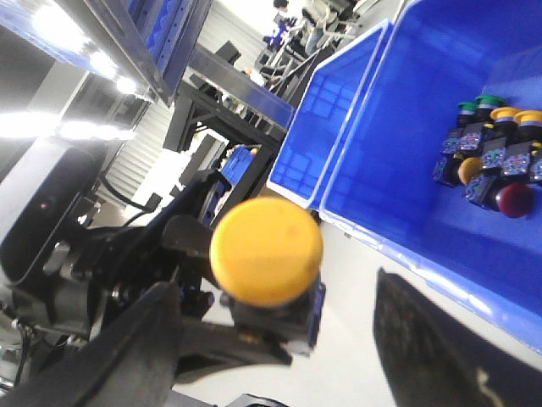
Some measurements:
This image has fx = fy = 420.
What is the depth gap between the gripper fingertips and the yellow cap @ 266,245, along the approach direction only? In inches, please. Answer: 1.0 in.
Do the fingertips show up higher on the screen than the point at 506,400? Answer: Yes.
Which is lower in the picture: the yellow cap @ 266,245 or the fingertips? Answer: The fingertips.
